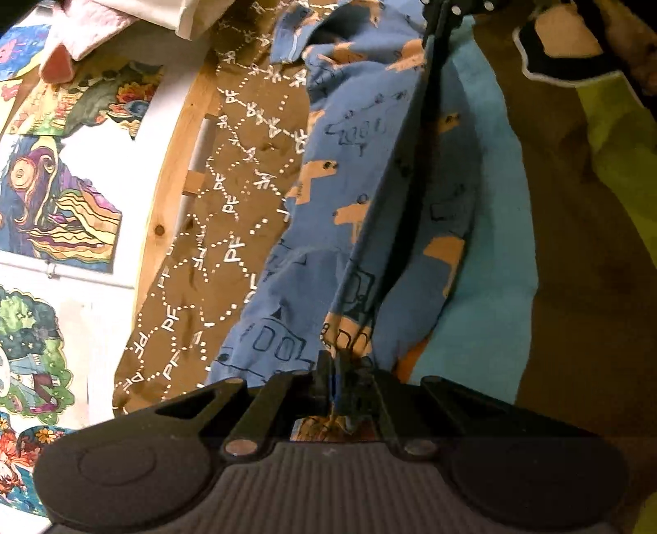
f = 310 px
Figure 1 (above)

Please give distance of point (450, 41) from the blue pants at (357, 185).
159 mm
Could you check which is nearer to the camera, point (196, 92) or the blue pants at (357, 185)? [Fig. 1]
the blue pants at (357, 185)
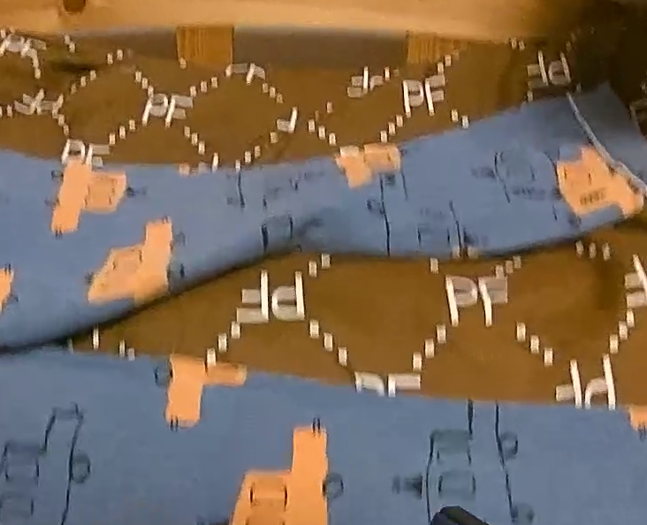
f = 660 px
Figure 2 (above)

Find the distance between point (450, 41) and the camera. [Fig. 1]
182 mm
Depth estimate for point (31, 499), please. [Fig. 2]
241 mm
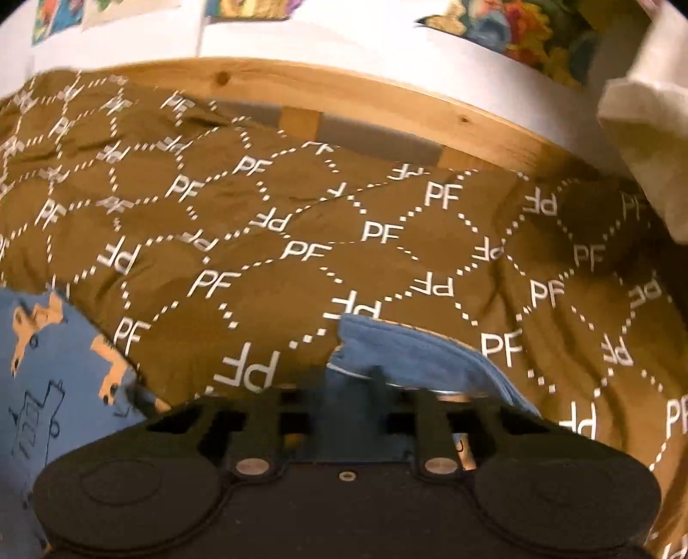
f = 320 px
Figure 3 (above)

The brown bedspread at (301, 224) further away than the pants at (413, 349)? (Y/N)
Y
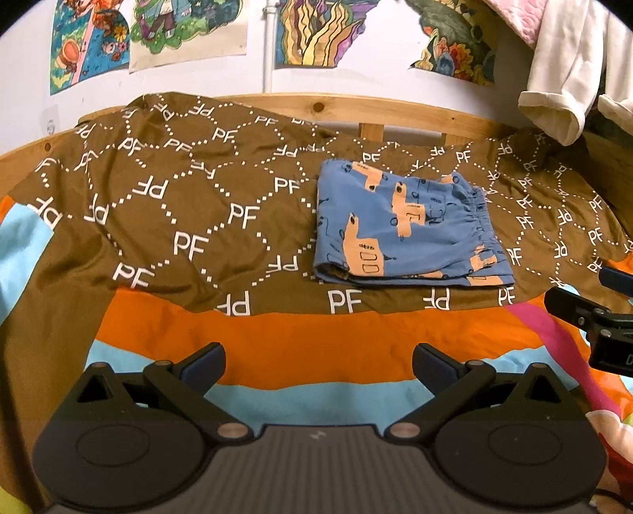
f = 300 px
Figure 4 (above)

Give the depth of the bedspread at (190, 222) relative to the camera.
254 mm
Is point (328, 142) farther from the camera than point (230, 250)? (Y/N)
Y
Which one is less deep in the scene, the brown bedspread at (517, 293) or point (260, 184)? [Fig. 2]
the brown bedspread at (517, 293)
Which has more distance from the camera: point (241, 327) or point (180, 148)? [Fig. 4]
point (180, 148)
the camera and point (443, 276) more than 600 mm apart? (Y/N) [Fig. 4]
N
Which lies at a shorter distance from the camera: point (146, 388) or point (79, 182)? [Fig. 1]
point (146, 388)
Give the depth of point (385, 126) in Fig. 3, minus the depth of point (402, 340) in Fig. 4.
76 mm
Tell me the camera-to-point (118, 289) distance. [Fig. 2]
308 mm
